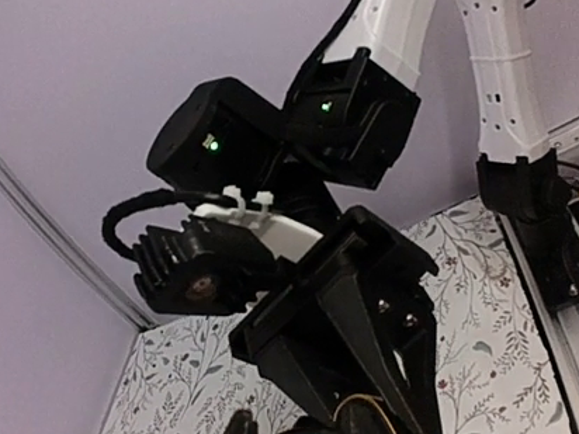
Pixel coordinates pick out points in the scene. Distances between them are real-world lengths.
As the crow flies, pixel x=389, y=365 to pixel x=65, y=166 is 76.0 centimetres.
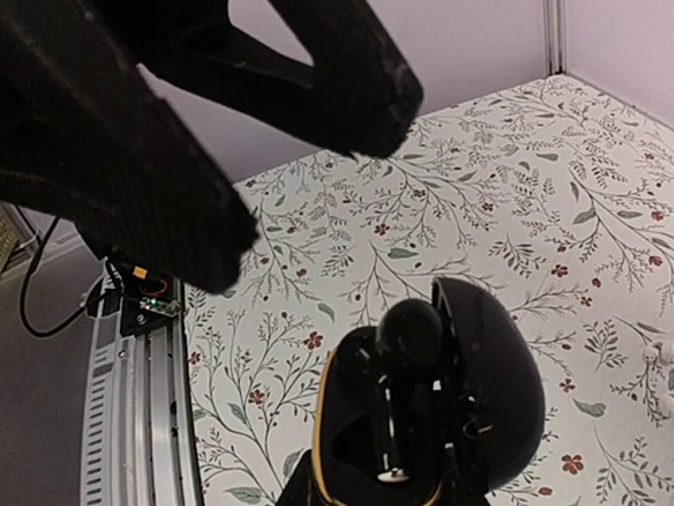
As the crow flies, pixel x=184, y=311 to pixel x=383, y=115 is 49.5 centimetres.
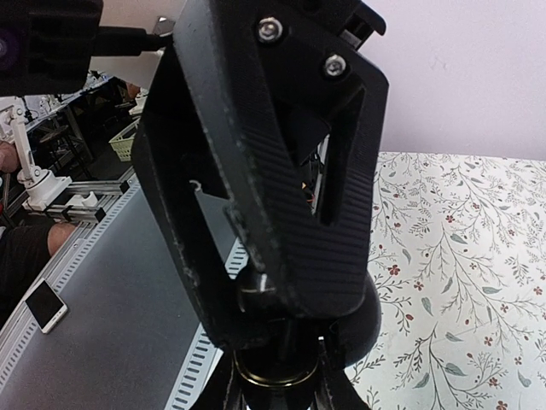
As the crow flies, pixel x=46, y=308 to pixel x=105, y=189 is 38.5 centimetres.
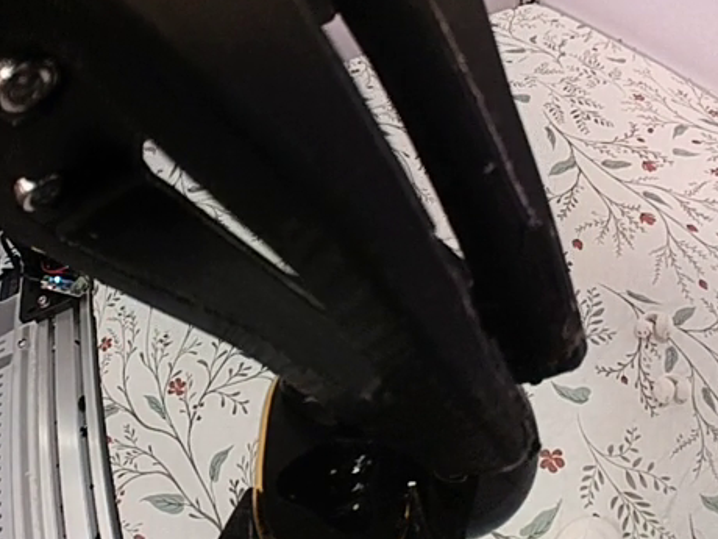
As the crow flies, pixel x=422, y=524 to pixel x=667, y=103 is 60.1 centimetres.
